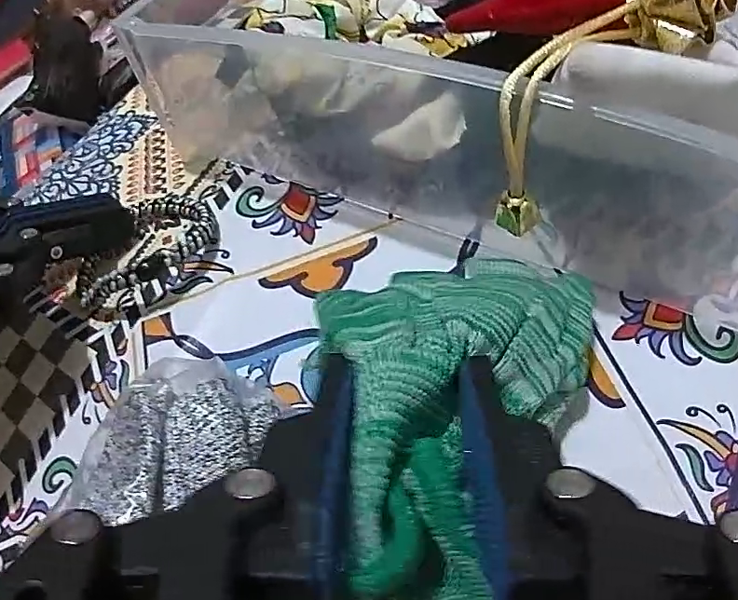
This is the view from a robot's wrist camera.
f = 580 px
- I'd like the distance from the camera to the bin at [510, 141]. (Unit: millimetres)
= 132
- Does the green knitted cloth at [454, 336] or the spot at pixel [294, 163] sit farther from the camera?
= spot at pixel [294, 163]
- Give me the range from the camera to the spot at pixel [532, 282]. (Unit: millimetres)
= 145
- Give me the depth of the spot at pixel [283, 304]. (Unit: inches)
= 7.9
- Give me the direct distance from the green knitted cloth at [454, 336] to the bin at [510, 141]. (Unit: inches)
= 1.9
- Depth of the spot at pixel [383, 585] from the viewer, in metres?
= 0.088
